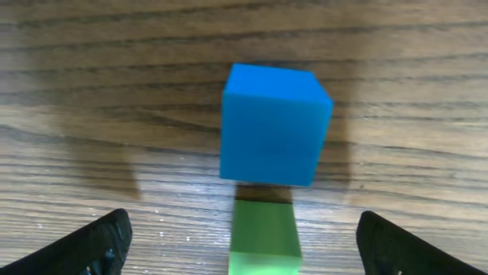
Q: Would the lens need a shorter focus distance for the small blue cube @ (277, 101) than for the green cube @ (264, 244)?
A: Yes
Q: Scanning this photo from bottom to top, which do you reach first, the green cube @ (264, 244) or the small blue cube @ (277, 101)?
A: The green cube
